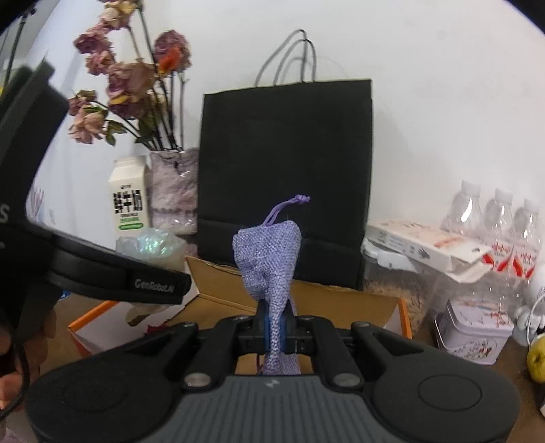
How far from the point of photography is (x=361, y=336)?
3.14 inches

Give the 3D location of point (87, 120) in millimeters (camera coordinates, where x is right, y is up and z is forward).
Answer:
(-319, 217, 306)

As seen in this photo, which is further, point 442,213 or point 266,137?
point 442,213

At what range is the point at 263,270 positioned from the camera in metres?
0.138

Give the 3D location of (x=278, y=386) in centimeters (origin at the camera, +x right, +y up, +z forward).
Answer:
(0.1, -3.3, 5.4)

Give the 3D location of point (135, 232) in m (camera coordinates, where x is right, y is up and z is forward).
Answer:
(-0.258, 0.025, 0.423)

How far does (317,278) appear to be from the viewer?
1.074 ft

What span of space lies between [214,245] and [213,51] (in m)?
0.401

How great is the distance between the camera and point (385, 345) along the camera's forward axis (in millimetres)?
76

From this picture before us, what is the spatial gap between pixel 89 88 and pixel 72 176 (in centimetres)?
38.1

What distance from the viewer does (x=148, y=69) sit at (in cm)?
26.7

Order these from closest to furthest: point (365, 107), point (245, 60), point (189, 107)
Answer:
point (365, 107) → point (245, 60) → point (189, 107)

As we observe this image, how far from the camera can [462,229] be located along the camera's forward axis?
0.300 m

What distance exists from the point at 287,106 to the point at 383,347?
0.293m

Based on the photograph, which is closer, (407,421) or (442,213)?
(407,421)

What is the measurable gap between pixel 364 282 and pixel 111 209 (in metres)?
0.445

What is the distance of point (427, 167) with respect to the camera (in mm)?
321

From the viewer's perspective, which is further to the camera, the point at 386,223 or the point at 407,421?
the point at 386,223

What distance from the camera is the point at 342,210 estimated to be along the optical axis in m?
0.286

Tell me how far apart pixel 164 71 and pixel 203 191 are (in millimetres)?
196

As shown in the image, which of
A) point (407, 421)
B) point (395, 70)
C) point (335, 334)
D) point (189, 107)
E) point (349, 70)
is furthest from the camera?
point (189, 107)

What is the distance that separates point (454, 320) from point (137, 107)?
1.761 feet

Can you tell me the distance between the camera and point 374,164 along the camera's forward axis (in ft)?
1.178
